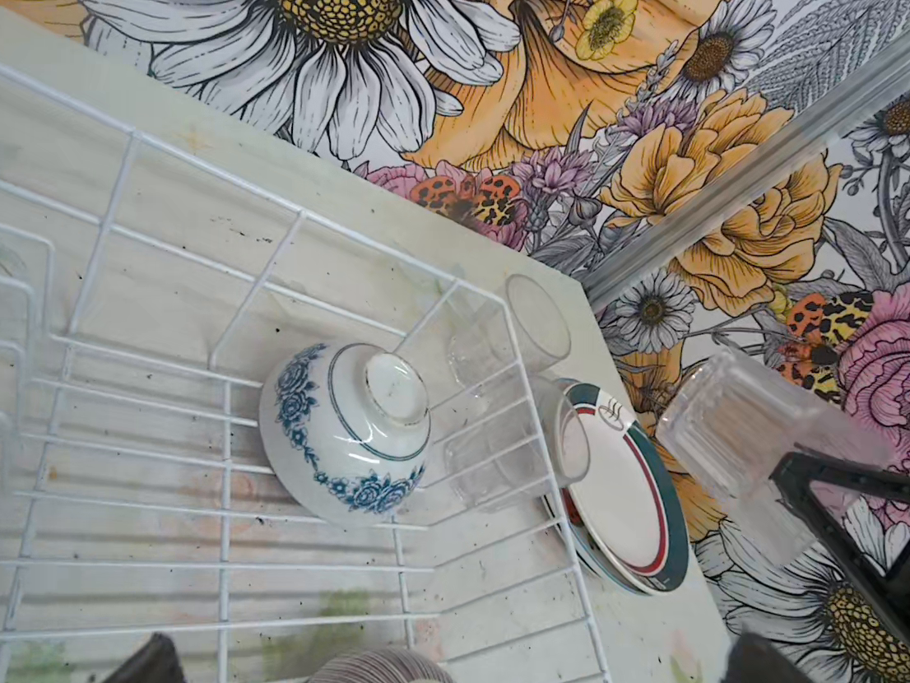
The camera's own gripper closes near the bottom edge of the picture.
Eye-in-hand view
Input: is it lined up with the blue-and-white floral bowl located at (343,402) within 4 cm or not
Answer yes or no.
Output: No
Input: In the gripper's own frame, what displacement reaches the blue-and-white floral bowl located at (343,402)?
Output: 6.0 cm to the left, then 7.2 cm down, then 20.4 cm forward
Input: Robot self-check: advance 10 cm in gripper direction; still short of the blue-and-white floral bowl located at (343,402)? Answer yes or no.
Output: Yes
